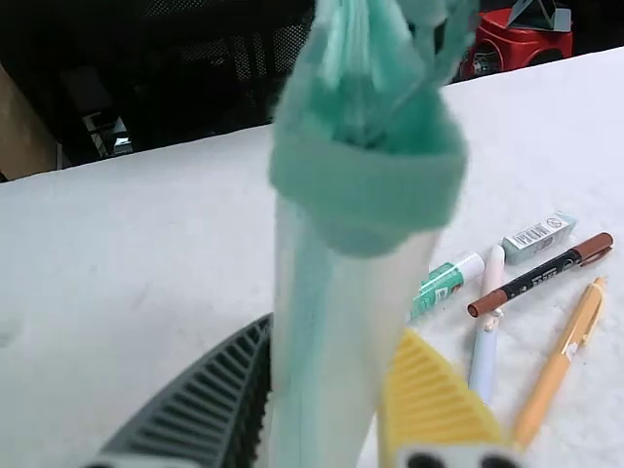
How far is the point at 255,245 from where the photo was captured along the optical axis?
13.77 inches

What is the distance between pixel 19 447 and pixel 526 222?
37.5 centimetres

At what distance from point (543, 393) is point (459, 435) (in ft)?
0.633

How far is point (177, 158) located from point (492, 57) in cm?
162.4

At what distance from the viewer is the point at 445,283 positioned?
298 mm

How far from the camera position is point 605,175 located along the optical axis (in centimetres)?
38.7

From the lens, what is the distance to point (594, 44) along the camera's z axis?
4.912 ft

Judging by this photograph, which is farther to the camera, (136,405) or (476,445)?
(136,405)

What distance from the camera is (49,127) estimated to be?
121.1 cm

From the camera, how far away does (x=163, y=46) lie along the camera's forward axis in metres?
0.509

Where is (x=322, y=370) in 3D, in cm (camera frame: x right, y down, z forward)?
(0.2, 3.1, 10.0)

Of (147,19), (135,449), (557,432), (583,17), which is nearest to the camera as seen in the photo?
(135,449)

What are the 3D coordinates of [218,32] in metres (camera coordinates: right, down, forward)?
(-0.109, -0.234, 0.513)

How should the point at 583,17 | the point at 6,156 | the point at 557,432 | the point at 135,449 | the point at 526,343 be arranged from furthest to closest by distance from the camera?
the point at 583,17 > the point at 6,156 > the point at 526,343 > the point at 557,432 > the point at 135,449

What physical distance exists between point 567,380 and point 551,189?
182 mm

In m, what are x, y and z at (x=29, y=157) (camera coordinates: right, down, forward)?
(-0.651, -0.176, 1.014)

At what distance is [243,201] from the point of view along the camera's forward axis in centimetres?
38.9

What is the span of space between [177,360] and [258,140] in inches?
9.98

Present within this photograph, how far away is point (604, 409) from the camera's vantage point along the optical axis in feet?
0.798

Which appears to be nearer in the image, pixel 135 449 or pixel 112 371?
pixel 135 449

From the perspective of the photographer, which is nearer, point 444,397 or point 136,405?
point 444,397

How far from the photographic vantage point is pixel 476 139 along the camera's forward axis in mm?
439

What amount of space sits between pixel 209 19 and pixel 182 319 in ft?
1.169
